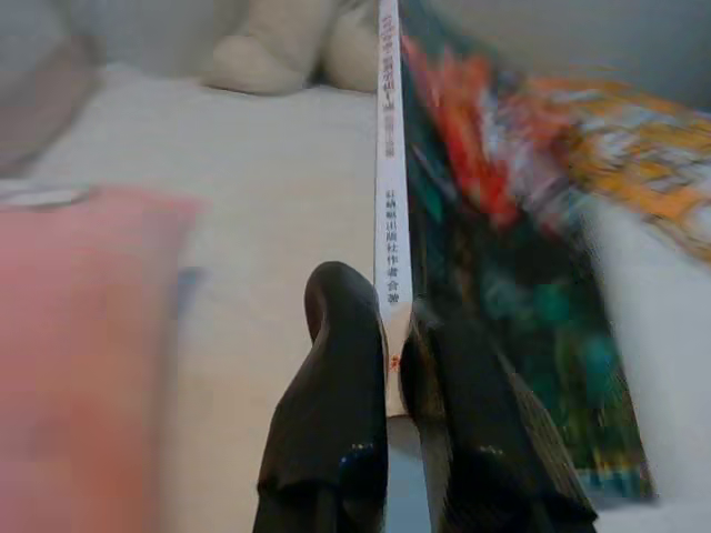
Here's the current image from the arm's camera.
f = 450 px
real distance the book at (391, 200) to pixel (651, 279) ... 53.3 centimetres
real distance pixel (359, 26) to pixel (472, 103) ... 100.7 centimetres
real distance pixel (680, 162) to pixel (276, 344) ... 87.9 centimetres
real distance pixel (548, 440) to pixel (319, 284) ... 5.2 centimetres
